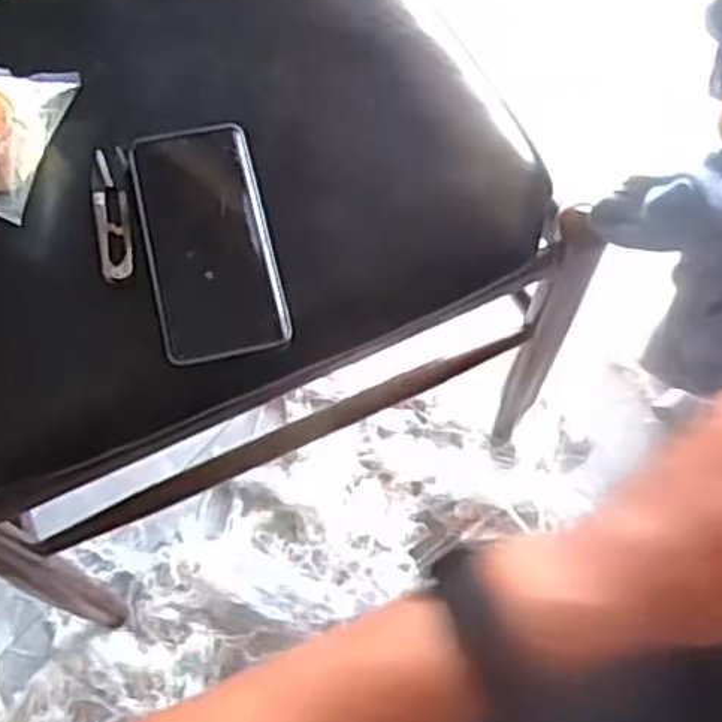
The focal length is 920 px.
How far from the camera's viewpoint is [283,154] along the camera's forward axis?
59.4 centimetres

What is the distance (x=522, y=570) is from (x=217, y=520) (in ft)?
2.172

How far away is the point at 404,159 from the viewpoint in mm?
594

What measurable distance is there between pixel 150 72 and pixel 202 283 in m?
0.165

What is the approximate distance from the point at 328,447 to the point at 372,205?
16.31 inches

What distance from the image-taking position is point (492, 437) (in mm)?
959

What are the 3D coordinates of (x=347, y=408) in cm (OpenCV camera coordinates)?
(-1.0, 3.7, 70.8)

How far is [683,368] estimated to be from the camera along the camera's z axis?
1.791 feet

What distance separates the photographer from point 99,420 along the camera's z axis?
60.0 cm

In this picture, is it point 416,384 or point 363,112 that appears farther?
point 416,384

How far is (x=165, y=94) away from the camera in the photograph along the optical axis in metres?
0.605

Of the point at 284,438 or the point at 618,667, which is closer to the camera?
the point at 618,667

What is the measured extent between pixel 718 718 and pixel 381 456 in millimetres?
459

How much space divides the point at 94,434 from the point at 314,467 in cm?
36.6

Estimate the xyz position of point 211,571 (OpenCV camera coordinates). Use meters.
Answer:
(-0.142, 0.199, 0.878)

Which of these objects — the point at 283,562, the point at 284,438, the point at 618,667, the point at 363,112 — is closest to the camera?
the point at 618,667

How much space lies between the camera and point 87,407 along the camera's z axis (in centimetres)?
60.4

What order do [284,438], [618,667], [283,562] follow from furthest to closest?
1. [283,562]
2. [284,438]
3. [618,667]

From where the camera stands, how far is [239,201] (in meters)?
0.578

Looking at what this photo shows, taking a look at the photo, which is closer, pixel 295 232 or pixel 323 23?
pixel 295 232

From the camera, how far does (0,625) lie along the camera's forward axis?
888mm

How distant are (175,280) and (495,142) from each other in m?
0.233

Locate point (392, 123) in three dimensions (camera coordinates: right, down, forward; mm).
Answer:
(21, -157, 606)
